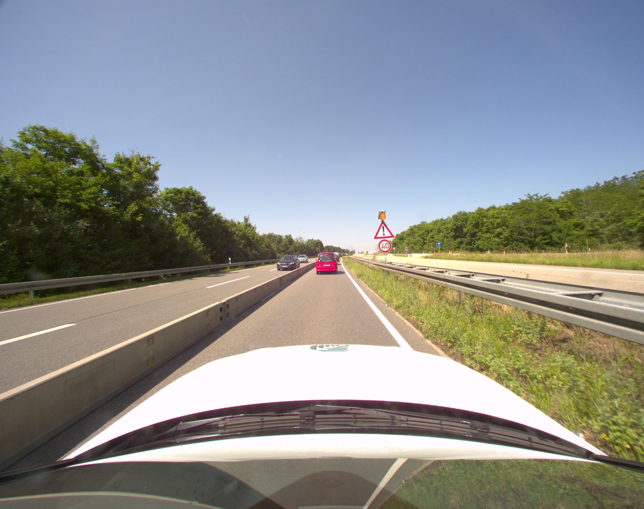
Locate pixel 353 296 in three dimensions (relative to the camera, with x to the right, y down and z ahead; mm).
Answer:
(966, 1521, 8629)

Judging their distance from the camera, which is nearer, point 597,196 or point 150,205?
point 150,205

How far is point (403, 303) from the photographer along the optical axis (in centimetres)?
623

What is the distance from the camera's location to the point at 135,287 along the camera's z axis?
40.5 feet

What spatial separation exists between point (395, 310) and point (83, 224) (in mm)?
14936

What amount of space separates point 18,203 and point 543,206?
62219mm

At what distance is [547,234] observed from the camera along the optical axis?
134 ft

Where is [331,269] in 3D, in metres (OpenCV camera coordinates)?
(0.40, 1.18, 17.82)

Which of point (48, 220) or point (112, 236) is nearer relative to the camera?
point (48, 220)

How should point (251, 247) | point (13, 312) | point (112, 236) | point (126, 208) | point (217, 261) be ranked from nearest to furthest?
point (13, 312)
point (112, 236)
point (126, 208)
point (217, 261)
point (251, 247)

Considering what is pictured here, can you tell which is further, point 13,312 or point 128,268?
point 128,268

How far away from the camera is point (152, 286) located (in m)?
12.7

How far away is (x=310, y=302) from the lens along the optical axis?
25.0ft

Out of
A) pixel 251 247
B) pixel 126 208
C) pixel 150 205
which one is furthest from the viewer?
pixel 251 247

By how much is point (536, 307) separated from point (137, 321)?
7806mm

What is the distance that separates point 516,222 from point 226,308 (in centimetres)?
4958

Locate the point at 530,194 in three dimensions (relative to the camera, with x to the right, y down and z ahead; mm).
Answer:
(33638, -9511, 39692)

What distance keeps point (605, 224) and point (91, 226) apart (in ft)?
213

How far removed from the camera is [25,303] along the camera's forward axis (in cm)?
814

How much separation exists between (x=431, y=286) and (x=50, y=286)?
43.9 ft

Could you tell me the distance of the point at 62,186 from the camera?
11846 millimetres

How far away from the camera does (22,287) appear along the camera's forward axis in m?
8.20

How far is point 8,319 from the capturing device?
243 inches
